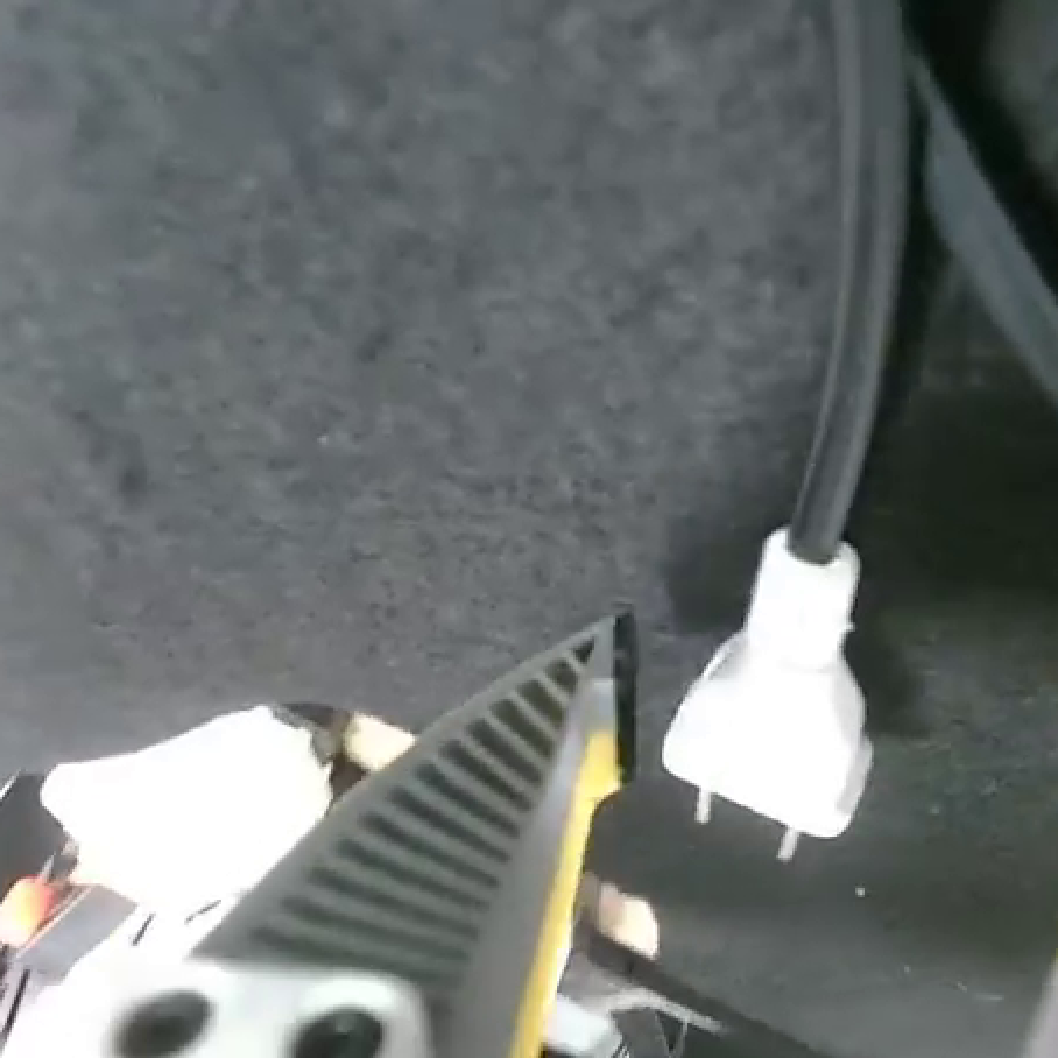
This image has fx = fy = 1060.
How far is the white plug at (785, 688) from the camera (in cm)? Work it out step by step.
Real size: about 1.9 cm
Endpoints: (717, 657), (863, 724)
Size in pixels = sqrt((863 - 717)^2 + (724 - 657)^2) = 161 px
Distance from the camera = focal length * real size / size in pixels = 1060 * 1.9 / 161 = 12.5 cm
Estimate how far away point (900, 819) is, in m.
0.154
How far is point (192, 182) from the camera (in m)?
0.102
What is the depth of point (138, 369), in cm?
12.5
